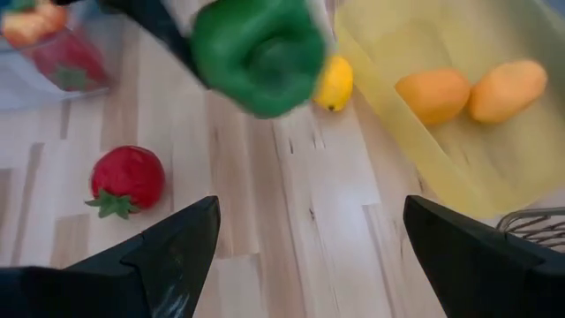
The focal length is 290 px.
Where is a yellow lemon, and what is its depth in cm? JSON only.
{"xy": [332, 94], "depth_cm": 30.8}
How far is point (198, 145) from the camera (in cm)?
33.4
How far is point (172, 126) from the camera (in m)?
0.346
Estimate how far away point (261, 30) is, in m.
0.151
